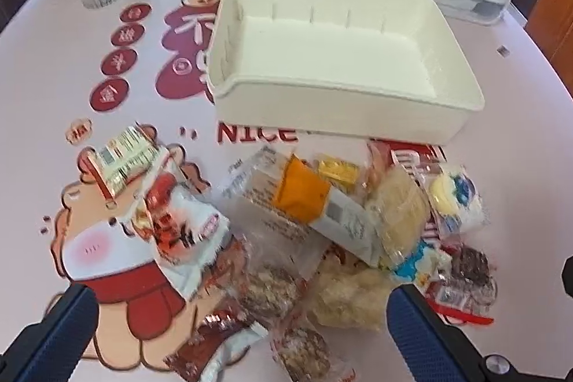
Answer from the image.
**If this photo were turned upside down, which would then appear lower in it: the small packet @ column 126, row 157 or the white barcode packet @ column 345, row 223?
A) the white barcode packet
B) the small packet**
B

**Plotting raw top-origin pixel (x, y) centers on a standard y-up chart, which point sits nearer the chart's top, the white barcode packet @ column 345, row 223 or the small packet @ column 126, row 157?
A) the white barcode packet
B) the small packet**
A

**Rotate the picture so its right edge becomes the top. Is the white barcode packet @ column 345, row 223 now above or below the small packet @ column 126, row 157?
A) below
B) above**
B

